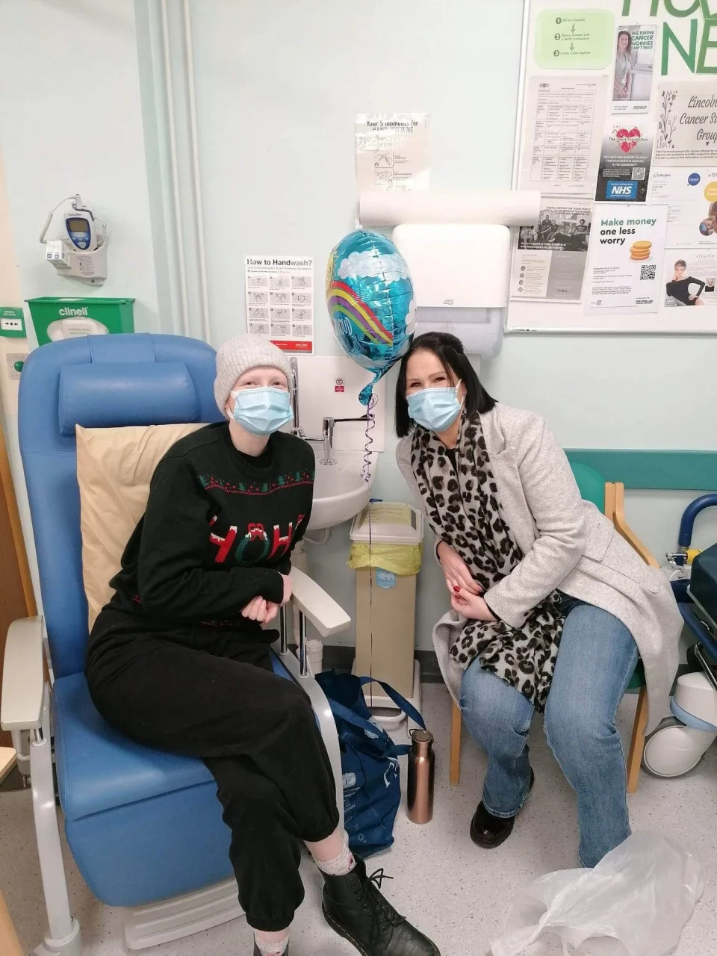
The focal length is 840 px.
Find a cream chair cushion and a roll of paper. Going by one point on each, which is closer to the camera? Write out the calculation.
Cream chair cushion: pixel (115, 496), depth ≈ 196.3 cm
Roll of paper: pixel (448, 207), depth ≈ 231.3 cm
Compare the depths: 196.3 < 231.3
Closer to the camera: cream chair cushion
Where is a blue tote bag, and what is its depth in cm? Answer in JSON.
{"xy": [366, 760], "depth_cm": 212.2}
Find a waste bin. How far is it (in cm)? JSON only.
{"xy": [386, 597], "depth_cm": 255.7}
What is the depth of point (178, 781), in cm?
169.5
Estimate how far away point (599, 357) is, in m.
2.527
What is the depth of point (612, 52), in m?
2.273
